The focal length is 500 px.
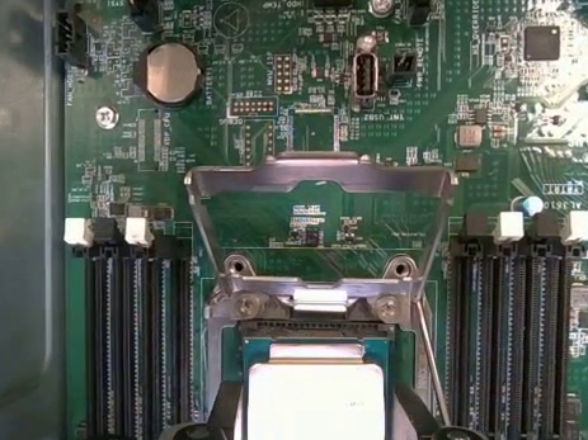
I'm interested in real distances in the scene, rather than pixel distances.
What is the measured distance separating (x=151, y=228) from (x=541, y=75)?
0.447 ft

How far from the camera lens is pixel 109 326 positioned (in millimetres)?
171

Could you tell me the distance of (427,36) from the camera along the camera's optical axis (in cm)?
17.0

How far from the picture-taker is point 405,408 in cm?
12.5

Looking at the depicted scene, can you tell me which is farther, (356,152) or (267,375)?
(356,152)

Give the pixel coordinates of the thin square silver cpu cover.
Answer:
[318,174]

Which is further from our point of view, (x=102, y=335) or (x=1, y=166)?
(x=102, y=335)

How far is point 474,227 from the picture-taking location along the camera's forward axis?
149mm

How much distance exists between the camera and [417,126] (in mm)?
169

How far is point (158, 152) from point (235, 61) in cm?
4.1

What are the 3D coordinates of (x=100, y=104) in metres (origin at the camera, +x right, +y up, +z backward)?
(-0.068, 0.041, -0.176)

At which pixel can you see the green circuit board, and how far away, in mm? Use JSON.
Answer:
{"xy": [250, 46], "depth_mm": 173}

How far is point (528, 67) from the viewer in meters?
0.17

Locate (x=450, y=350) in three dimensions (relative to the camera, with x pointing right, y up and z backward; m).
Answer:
(0.052, -0.043, -0.164)

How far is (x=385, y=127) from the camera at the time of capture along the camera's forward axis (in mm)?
170

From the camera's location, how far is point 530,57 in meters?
0.17

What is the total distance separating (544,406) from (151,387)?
5.18 inches

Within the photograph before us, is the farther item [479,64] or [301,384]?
[479,64]
